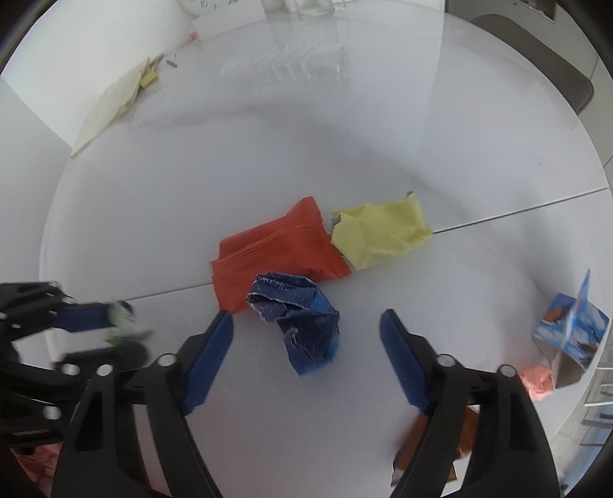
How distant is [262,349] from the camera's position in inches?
5.30

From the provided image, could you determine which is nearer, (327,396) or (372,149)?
(327,396)

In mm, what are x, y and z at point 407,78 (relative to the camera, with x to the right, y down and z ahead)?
(113, -196, 189)

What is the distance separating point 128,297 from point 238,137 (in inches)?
7.11

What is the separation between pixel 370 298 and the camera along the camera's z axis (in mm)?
133

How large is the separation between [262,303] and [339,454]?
0.11 metres

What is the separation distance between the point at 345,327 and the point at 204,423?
12.3 centimetres

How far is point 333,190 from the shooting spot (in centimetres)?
15.8

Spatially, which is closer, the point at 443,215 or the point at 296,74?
the point at 443,215

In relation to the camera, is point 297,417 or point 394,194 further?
point 394,194

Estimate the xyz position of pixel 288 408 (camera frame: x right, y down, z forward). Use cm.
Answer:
(-1.1, 9.3, 12.0)

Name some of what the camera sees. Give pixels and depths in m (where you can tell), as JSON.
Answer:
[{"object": "pink crumpled scrap", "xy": [536, 381]}, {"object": "brown wrapper", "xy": [410, 444], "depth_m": 0.097}, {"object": "crumpled dark blue wrapper", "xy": [302, 321], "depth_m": 0.109}, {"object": "glass", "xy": [314, 7]}, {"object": "yellow wrapper", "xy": [379, 233], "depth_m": 0.123}, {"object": "orange-red wrapper", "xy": [276, 252], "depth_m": 0.126}]

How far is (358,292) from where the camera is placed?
0.14 m

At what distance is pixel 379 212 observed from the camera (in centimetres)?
13.1

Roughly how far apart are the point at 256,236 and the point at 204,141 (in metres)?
0.15

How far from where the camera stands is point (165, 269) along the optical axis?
0.546 ft

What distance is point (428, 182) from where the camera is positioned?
148mm

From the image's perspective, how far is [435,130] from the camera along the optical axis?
0.16 metres
